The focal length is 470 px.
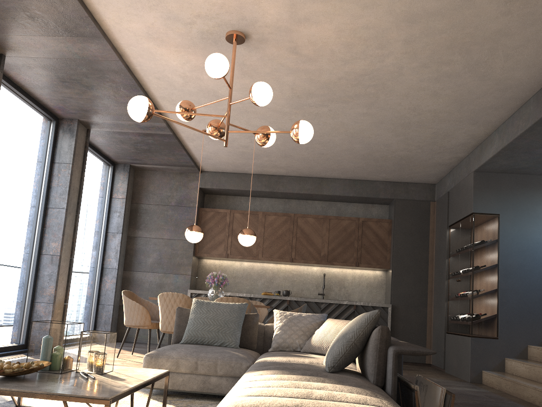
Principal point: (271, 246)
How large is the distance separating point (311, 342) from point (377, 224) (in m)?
4.52

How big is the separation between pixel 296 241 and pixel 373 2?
4.99 metres

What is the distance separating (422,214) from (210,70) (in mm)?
5364

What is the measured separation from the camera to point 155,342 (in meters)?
7.91

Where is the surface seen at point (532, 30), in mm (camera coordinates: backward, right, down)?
(-3684, 2063, -1700)

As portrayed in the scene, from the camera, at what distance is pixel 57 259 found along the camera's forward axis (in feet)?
19.3

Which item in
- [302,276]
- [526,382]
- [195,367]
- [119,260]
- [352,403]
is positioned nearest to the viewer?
[352,403]

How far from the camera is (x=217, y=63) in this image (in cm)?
353

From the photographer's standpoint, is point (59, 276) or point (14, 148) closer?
point (14, 148)

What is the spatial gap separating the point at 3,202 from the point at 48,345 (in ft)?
11.2

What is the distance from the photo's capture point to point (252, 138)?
648cm

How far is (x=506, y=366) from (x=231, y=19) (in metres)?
5.12

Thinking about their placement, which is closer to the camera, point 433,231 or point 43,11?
point 43,11

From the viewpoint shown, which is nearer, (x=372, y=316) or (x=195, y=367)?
(x=372, y=316)

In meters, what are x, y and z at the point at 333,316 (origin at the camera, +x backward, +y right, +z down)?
(-7.72, 1.04, 1.15)

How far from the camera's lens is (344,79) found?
15.3 feet

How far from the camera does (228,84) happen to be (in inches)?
154

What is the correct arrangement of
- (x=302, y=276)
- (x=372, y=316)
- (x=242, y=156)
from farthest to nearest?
(x=302, y=276), (x=242, y=156), (x=372, y=316)

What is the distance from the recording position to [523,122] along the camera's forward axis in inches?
193

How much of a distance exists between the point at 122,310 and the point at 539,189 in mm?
6627

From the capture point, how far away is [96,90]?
17.2 feet

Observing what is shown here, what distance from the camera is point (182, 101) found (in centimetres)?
429

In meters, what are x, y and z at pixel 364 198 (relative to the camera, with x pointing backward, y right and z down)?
(-8.15, 1.64, -0.83)
